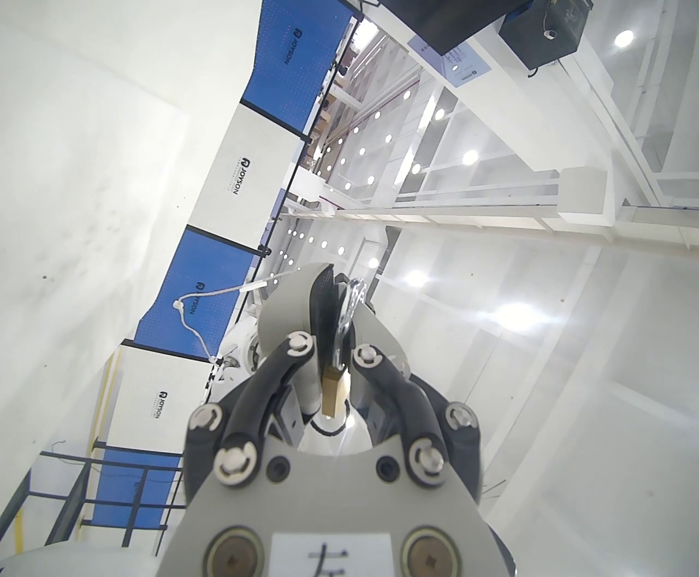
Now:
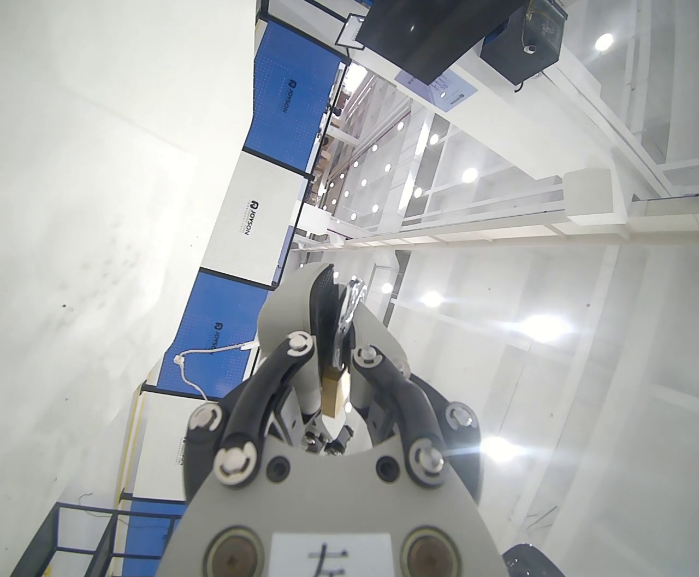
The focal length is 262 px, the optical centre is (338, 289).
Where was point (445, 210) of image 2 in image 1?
[440, 191]
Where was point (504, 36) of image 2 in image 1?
[526, 16]
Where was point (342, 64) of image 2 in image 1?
[353, 19]
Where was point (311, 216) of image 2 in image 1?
[304, 180]
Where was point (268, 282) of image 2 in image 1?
[255, 245]
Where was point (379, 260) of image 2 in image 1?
[369, 234]
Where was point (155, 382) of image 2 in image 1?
[132, 337]
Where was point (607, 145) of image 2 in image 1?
[609, 146]
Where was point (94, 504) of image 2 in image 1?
[67, 452]
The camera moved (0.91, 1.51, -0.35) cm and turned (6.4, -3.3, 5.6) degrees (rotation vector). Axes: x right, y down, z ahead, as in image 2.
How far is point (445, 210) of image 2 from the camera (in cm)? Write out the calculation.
In image 1: (440, 191)
Lens distortion: small
Without the rotation = (440, 191) rotated by (-6.4, 3.3, -5.6) degrees = (445, 211)
Parallax in y = 211 - 210 = 1 px, too small to triangulate
Estimated depth ≈ 523.5 cm
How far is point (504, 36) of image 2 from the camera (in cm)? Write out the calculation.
In image 1: (526, 16)
Lens distortion: too large to triangulate
Estimated depth ≈ 205.6 cm
